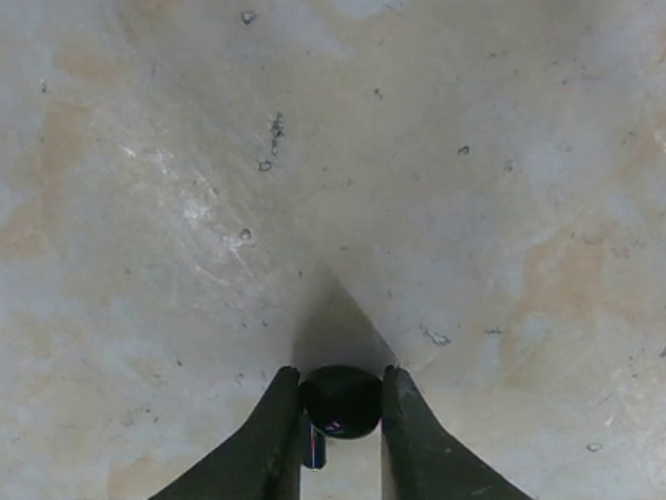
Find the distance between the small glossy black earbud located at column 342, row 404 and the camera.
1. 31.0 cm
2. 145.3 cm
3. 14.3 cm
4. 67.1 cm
3
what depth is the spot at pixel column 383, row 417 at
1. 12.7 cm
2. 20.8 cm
1
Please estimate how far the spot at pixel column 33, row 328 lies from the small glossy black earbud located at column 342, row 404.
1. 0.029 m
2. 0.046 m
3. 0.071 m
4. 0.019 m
3
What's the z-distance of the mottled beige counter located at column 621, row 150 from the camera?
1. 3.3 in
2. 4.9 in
2
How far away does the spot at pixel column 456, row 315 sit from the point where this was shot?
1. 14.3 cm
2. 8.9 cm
1
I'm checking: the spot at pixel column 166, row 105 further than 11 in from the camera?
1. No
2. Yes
1
